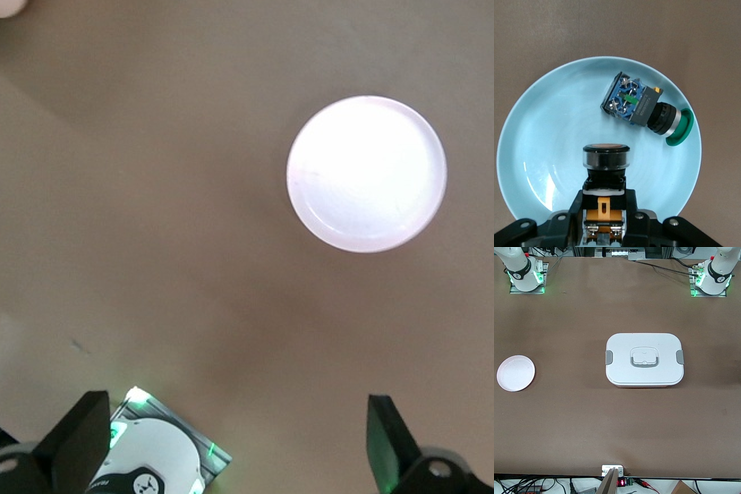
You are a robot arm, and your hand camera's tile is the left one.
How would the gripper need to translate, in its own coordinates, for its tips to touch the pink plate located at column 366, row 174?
Right by 13.0 centimeters; up by 10.2 centimeters; forward by 38.3 centimeters.
